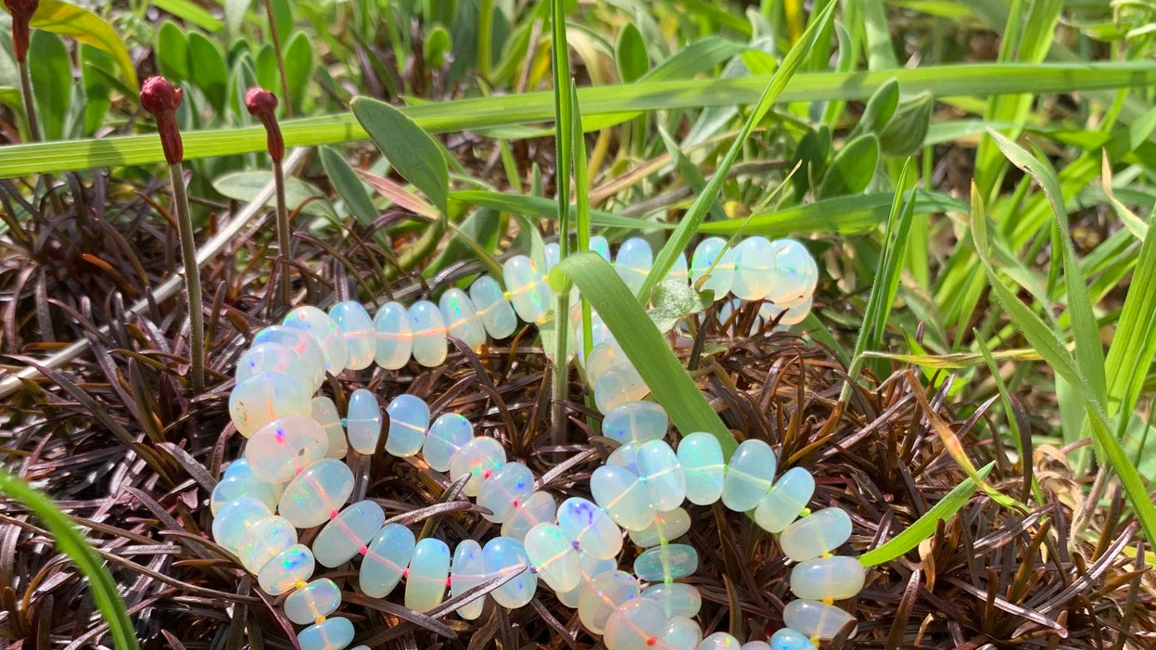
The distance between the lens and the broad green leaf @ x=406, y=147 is twenty-six centimetres.
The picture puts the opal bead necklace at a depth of twenty-four centimetres.
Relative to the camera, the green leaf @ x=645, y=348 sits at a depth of twenty-four centimetres.
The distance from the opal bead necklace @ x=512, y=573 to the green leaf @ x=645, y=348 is three centimetres.
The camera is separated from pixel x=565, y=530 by twenty-four centimetres.
